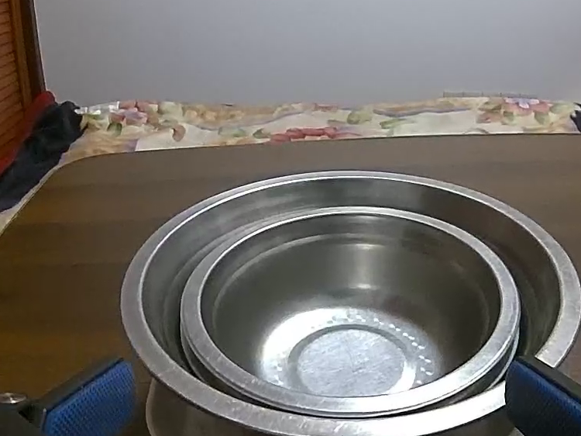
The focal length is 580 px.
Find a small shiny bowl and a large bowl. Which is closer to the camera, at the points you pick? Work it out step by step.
Small shiny bowl: pixel (355, 312), depth ≈ 26.6 cm
Large bowl: pixel (544, 277), depth ≈ 21.7 cm
Compare the depths: 21.7 < 26.6
Answer: large bowl
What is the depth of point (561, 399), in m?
0.11
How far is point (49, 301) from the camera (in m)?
0.32
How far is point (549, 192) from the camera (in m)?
0.45
